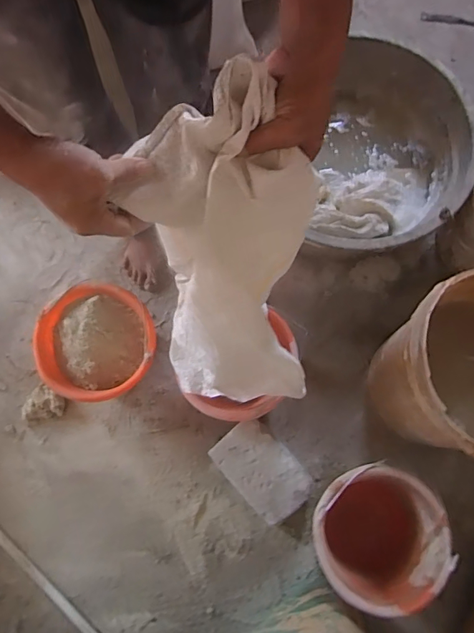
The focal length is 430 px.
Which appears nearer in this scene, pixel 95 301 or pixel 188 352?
pixel 188 352

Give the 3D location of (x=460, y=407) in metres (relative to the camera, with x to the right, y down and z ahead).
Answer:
(0.367, 0.149, 0.714)

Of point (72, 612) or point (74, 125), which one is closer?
point (74, 125)

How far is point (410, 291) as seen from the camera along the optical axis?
40.59 inches

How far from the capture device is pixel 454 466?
0.89 metres

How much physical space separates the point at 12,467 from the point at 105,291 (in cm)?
42.8

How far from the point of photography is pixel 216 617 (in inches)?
32.45

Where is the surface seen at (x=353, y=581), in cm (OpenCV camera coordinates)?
(19.3, 43.9, 72.2)

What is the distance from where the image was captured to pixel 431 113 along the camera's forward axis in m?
0.96

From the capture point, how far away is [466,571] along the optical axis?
0.80m

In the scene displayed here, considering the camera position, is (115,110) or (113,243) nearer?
(115,110)

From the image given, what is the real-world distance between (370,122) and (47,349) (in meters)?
0.87

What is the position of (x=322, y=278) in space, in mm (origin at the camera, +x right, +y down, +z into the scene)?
(199, -88, 1016)

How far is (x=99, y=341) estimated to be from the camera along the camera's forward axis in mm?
882

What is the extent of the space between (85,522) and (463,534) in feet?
2.44

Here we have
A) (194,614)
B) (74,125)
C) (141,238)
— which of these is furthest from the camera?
(141,238)

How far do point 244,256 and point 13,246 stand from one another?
2.545 feet

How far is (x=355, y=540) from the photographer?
2.631 feet

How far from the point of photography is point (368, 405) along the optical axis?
36.90 inches

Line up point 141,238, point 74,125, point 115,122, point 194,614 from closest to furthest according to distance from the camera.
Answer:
point 74,125
point 115,122
point 194,614
point 141,238

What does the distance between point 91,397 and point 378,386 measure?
0.58 meters

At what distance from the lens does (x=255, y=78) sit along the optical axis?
1.157 ft

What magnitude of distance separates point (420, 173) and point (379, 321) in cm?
34.6
